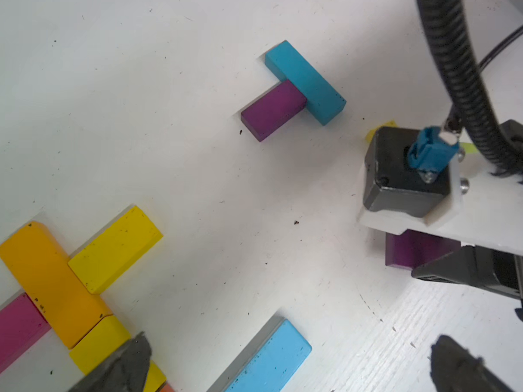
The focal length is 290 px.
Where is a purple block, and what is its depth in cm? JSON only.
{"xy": [281, 104], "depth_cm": 27.6}
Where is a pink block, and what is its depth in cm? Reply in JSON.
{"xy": [17, 326], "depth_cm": 19.8}
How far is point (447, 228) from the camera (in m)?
0.13
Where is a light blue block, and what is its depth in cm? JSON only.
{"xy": [286, 63], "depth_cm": 29.0}
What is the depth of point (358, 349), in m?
0.23
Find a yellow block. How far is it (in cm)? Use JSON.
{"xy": [131, 235], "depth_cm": 22.4}
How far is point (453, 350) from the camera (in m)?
0.08
